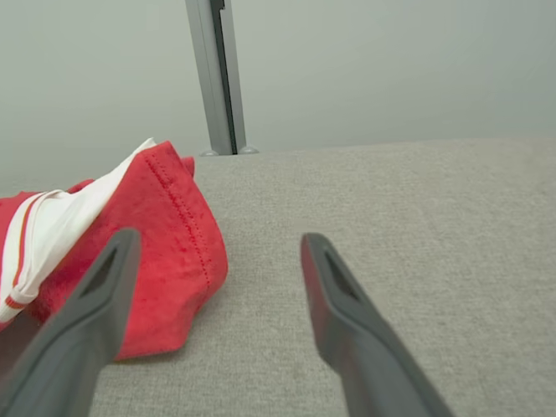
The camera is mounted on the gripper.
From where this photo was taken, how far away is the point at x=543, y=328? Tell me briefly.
It's roughly 0.212 m from the lens.
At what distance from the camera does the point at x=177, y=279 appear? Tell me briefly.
It's about 0.209 m away.
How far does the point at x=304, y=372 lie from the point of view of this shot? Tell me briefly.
It's about 0.194 m away.
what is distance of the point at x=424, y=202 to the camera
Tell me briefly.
It's roughly 0.313 m from the lens.
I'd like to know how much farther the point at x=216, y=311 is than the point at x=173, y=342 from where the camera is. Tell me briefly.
0.030 m farther.
